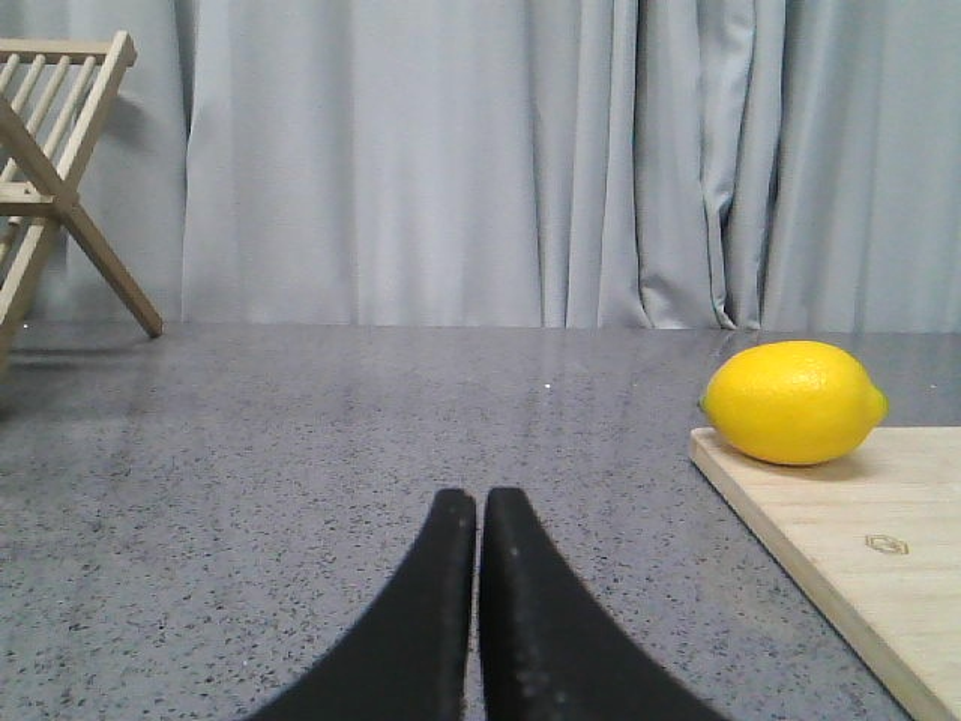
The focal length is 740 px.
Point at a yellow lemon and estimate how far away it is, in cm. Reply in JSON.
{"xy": [789, 401], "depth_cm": 37.8}
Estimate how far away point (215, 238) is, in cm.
75.0
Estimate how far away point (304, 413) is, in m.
0.523
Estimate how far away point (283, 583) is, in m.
0.320
